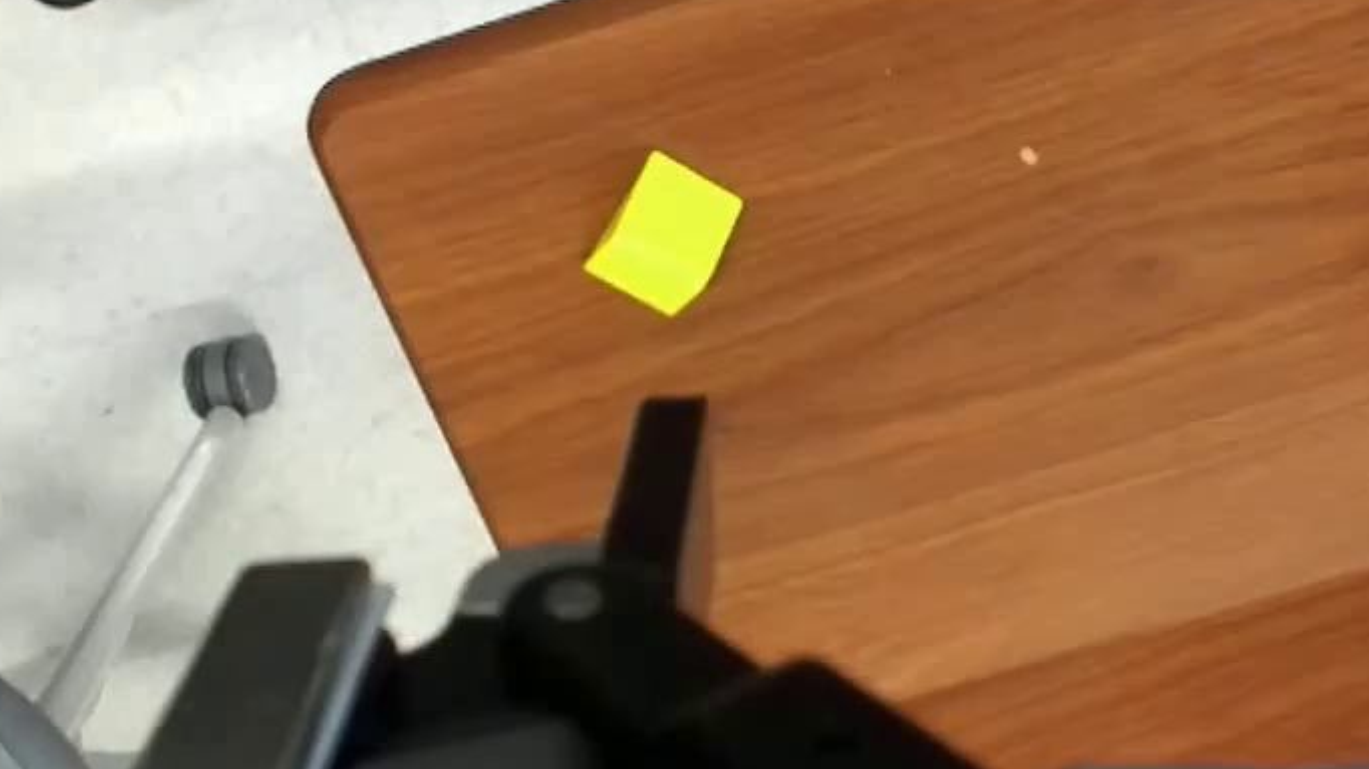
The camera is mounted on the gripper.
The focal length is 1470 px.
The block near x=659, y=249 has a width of 1.2 inches.
